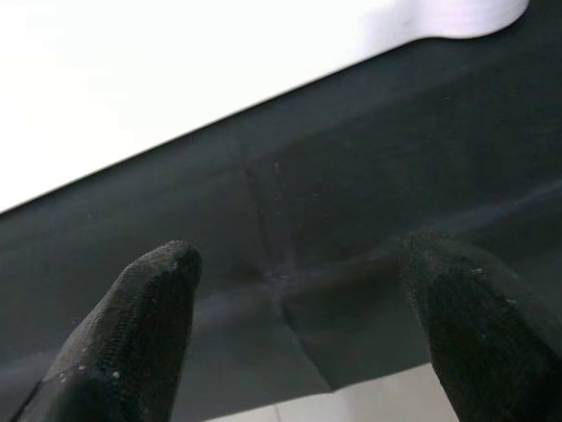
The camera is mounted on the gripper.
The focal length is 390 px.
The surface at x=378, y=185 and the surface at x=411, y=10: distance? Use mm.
Around 79 mm, point to point.
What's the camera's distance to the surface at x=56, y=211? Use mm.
I'd say 218 mm.
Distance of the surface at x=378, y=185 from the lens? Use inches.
Approximately 6.7 in.
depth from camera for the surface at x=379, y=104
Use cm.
18.5 cm from the camera.
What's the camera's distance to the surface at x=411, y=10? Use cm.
I'd estimate 17.1 cm.
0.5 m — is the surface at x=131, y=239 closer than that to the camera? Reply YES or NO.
YES
